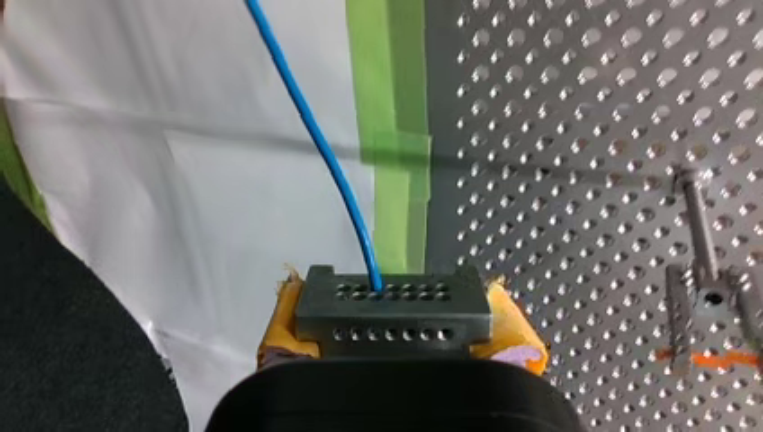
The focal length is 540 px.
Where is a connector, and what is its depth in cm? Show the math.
Pixel: (393, 306)
Endpoints: (297, 311), (488, 311)
Size in pixels = 488 - 297 = 191 px
Physical size ≈ 4.0 cm
Distance = focal length × physical size / size in pixels = 540 × 4.0 / 191 = 11.3 cm
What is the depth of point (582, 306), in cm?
36.4
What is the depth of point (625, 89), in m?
0.295
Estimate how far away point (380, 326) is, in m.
0.113
